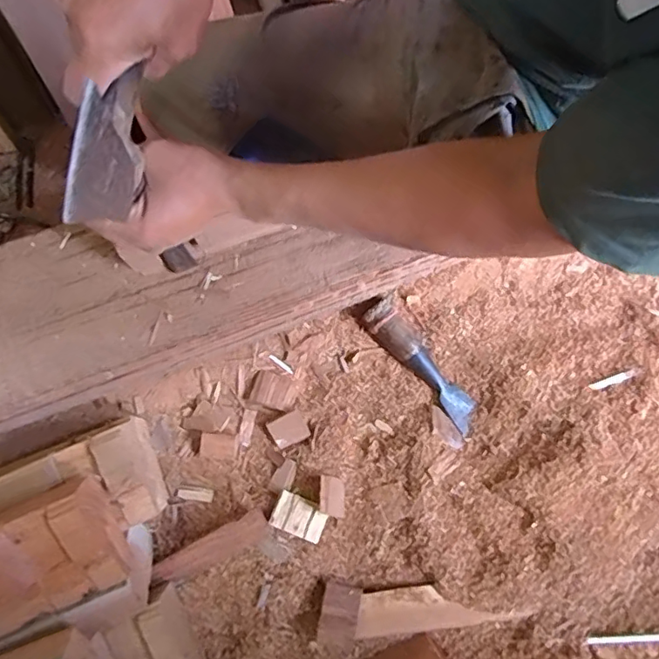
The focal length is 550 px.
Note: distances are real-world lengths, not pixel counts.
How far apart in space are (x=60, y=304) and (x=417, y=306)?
1.455 ft

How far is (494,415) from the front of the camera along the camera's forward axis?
709 mm

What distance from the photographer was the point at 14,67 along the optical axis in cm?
142.7

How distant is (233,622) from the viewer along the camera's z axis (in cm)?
63.4

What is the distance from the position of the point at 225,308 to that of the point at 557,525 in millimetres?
471

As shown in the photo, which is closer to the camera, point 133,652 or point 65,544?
point 65,544

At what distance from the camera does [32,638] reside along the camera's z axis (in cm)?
54.9

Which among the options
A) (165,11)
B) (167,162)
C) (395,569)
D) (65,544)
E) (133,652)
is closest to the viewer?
(165,11)

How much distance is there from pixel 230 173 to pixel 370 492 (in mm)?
430

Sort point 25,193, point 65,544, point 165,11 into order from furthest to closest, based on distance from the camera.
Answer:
point 25,193, point 65,544, point 165,11

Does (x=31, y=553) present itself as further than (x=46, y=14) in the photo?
No

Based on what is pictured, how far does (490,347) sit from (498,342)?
0.57 inches

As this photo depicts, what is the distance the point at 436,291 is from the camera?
763 millimetres

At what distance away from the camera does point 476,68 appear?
0.415m

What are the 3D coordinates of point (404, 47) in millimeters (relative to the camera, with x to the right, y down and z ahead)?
(60, -223, 438)

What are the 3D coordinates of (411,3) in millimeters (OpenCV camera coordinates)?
(66, -263, 447)

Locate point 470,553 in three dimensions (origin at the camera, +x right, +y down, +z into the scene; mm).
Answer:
(169, 269, 665)

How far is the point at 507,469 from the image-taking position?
2.244 ft

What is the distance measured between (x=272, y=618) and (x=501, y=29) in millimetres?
612

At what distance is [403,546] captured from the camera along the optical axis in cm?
66.5

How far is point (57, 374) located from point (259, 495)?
0.273 meters

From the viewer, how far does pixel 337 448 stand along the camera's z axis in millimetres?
691

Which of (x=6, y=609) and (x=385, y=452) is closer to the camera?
(x=6, y=609)
